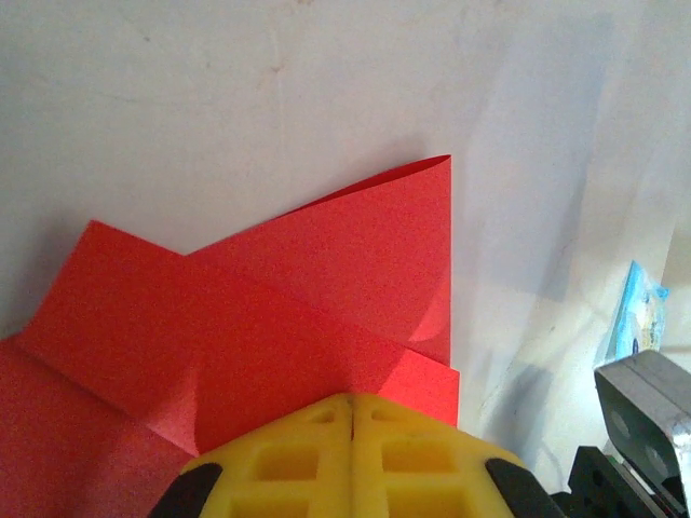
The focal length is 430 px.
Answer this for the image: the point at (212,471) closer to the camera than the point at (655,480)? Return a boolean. true
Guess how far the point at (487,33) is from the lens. I'd estimate 10.6 centimeters.
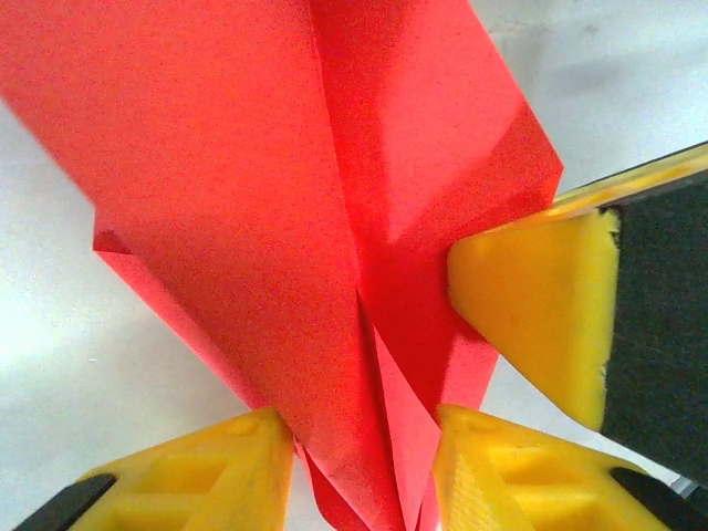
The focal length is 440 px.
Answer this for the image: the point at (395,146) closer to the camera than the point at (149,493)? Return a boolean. false
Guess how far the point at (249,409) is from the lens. I'd estimate 10.5 centimeters.
